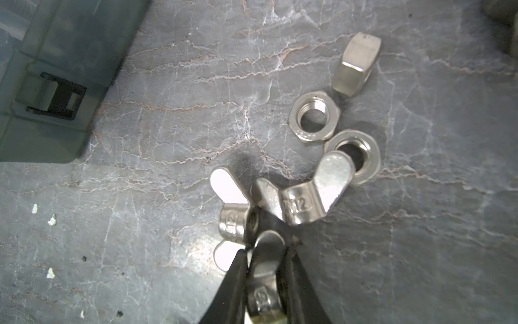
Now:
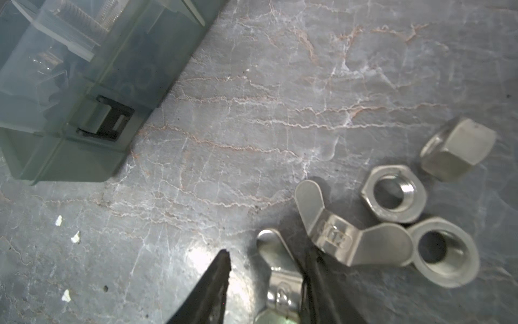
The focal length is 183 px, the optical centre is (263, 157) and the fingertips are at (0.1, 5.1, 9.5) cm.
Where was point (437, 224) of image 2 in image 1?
[347, 133]
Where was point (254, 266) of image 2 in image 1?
[209, 209]
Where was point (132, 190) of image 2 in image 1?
[98, 166]
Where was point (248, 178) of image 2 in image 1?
[198, 134]
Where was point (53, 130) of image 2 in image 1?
[2, 110]
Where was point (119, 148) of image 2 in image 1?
[78, 127]
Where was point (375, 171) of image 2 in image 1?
[297, 100]
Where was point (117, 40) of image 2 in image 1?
[49, 13]
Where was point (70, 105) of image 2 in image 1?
[13, 82]
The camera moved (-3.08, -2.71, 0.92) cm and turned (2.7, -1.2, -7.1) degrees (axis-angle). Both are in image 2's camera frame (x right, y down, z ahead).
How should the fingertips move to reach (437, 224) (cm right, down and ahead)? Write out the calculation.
Match in image 1: (347, 133)
Lens distortion: small
Without the rotation = (347, 133) rotated by (-2.7, 1.2, 7.1) degrees = (353, 152)
Parallax in x = 353 - 437 = -84 px
Pixels from centre = 353 - 263 = 90 px
Depth = (focal length × move right - pixels from centre × move ahead) / parallax = (183 × (-3.08) - 90 × 0.92) / (-84) = (-563.64 - 82.8) / (-84) = -646.44 / (-84) = 7.7 cm
Right of the camera = (x - centre x) × depth / focal length = (437 - 263) × 7.7 / 183 = 7.3 cm
Down from the camera = (y - centre y) × depth / focal length = (224 - 157) × 7.7 / 183 = 2.8 cm
Offset = (right, down, depth) - fingertips = (7.3, 2.8, 7.7) - (0.1, 5.1, 9.5) = (7.2, -2.3, -1.8) cm
Would closing now pinch that exact spot? no
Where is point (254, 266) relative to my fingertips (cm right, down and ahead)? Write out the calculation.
Match in image 1: (209, 209)
Lens distortion: small
Without the rotation = (209, 209) rotated by (-2.7, 1.2, 7.1) degrees = (206, 211)
Parallax in y = 211 - 266 = -55 px
Pixels from centre = 211 - 157 = 54 px
Depth = (focal length × move down - pixels from centre × move ahead) / parallax = (183 × (-2.71) - 54 × 0.92) / (-55) = (-495.93 - 49.68) / (-55) = -545.61 / (-55) = 9.9 cm
Right of the camera ≈ -0.5 cm
Down from the camera ≈ 5.5 cm
Offset = (right, down, depth) - fingertips = (-0.5, 5.5, 9.9) - (0.1, 5.1, 9.5) = (-0.6, 0.4, 0.4) cm
Would closing now pinch that exact spot? yes
